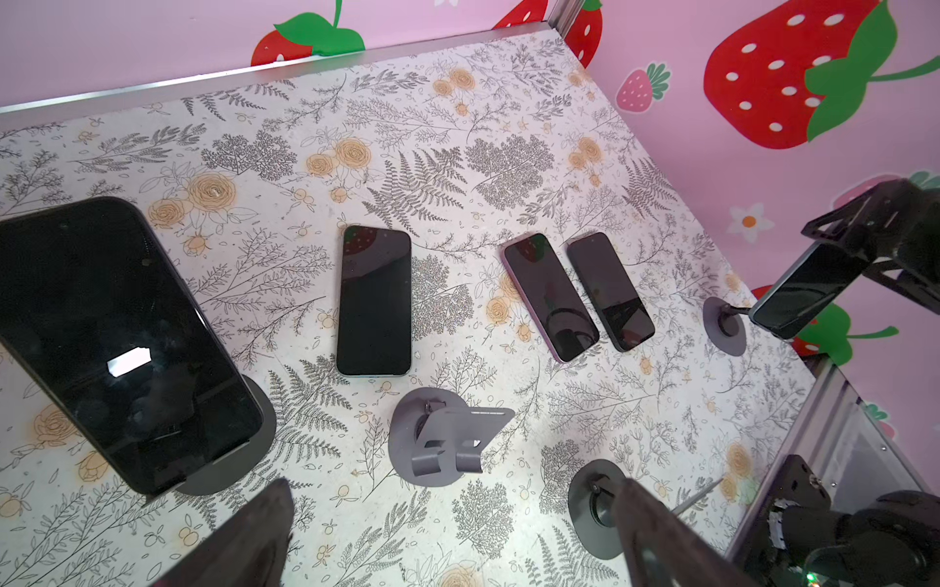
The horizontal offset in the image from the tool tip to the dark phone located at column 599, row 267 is 17.9 cm to the right.
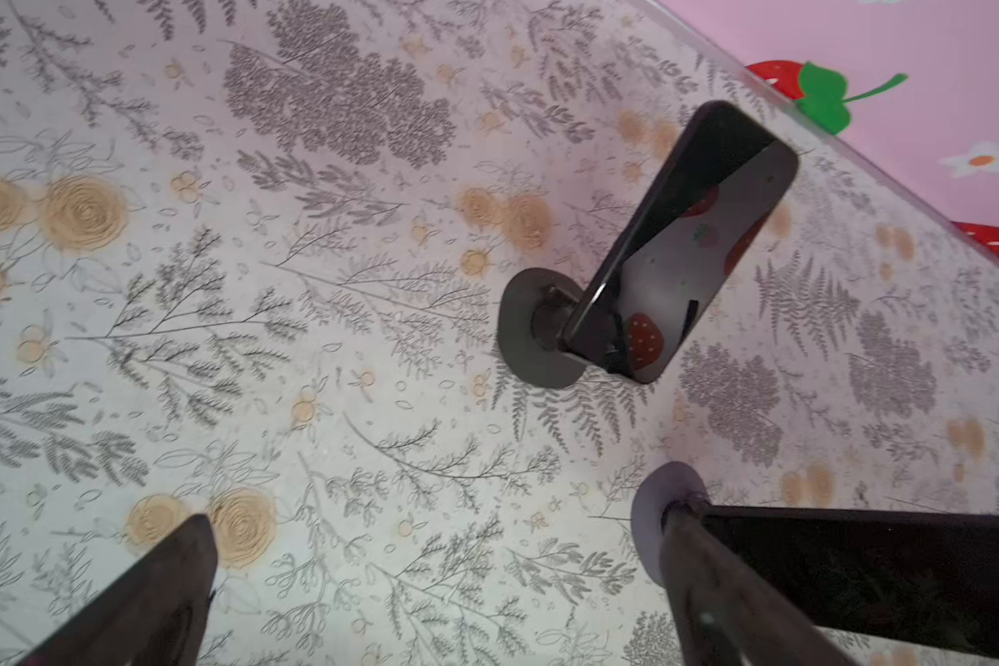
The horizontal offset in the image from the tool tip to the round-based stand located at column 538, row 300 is 6.9 cm to the right.
